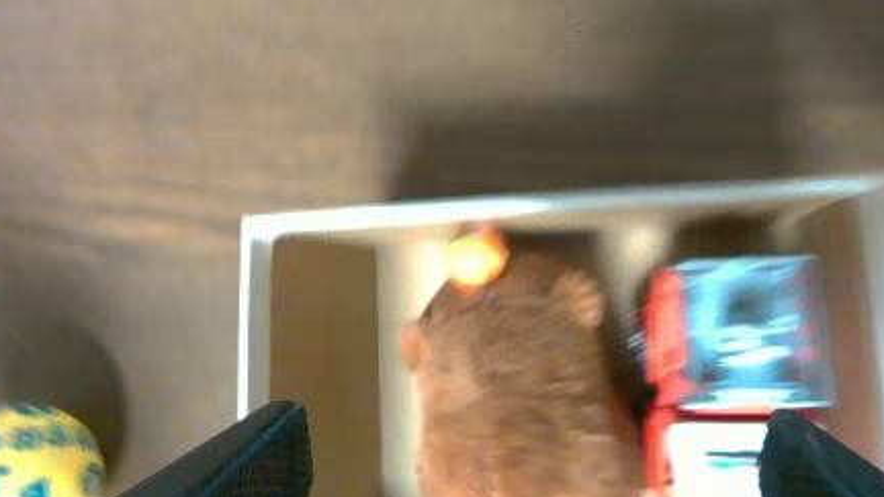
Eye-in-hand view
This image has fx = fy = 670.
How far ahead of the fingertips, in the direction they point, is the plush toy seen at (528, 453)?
0.090 m
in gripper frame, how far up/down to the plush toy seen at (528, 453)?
0.086 m down
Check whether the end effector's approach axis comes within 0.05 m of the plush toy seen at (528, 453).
nope
